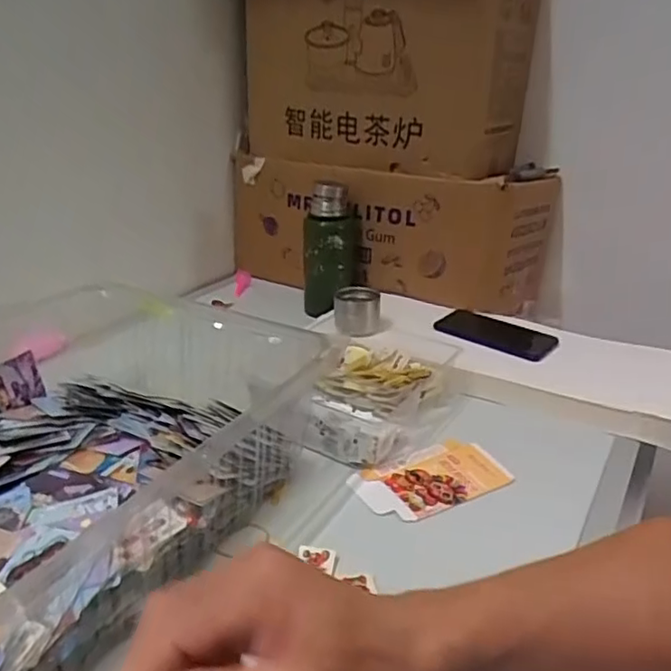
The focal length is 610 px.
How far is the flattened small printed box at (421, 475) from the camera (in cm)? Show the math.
Endpoints: (365, 504), (494, 459)
Physical size: about 13.3 cm
Apparent size = sqrt((494 - 365)^2 + (504 - 459)^2) = 137 px
Distance from the camera = focal length * physical size / apparent size = 610 * 13.3 / 137 = 59.2 cm
